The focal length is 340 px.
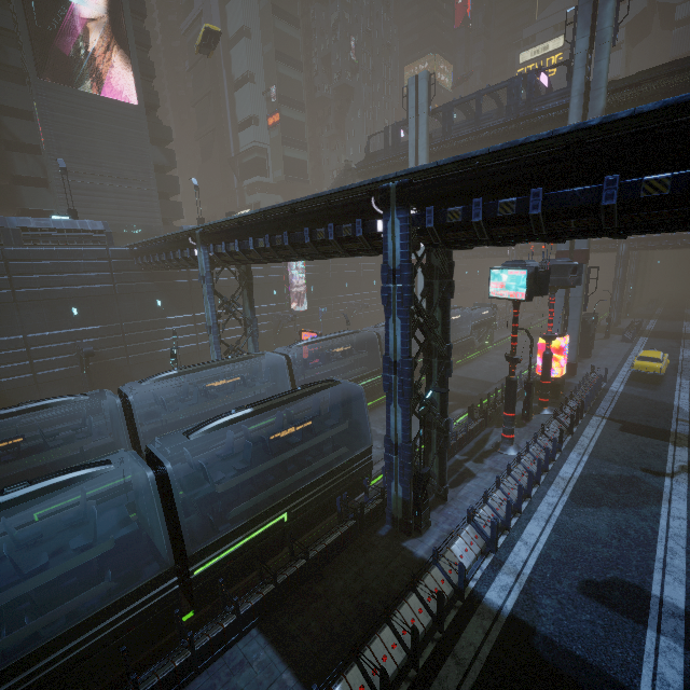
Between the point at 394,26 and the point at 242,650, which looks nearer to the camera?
the point at 242,650

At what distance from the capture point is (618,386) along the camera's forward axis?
26031 millimetres

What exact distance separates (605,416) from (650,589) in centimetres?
1337

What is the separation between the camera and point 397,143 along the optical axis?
36844 millimetres

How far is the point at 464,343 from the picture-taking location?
35.5m

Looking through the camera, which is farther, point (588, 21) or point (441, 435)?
point (588, 21)

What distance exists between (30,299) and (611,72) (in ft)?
347

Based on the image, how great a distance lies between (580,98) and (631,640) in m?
31.4

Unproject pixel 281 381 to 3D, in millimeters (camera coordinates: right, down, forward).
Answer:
(-3731, 2136, 20406)

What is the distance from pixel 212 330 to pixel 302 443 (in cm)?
1072

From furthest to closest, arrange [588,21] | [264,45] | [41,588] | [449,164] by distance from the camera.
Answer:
[264,45]
[588,21]
[41,588]
[449,164]

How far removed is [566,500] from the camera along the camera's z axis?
1407cm

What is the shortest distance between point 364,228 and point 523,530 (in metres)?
12.2

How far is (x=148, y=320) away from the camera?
98.4 feet

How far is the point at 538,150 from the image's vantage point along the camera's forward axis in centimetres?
797

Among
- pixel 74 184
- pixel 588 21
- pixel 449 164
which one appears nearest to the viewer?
pixel 449 164

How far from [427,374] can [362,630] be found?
27.4 feet

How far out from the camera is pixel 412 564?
37.4 ft

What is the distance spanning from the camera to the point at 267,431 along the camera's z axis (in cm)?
1345

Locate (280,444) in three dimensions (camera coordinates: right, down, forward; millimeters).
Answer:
(-2491, 3873, 13398)

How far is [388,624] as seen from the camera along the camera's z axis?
28.8ft

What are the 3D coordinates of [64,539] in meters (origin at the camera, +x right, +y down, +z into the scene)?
(-7.23, 5.01, 8.88)

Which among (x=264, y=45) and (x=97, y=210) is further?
(x=264, y=45)
